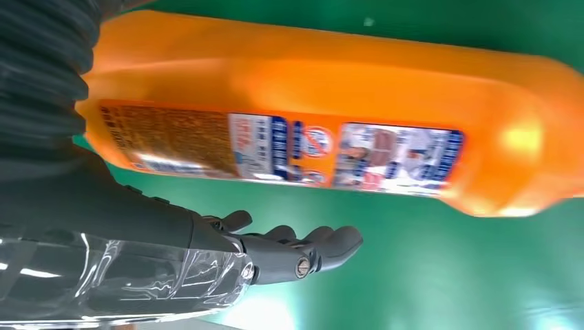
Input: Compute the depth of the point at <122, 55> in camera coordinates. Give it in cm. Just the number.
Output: 13.2
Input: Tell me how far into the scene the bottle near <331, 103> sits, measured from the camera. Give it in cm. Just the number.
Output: 12.6
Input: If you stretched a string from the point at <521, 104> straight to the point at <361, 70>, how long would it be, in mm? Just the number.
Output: 67
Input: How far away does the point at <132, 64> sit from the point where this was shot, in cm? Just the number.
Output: 13.1
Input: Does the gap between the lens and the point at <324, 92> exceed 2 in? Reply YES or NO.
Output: YES
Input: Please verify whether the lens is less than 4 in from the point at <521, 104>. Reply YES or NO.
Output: NO
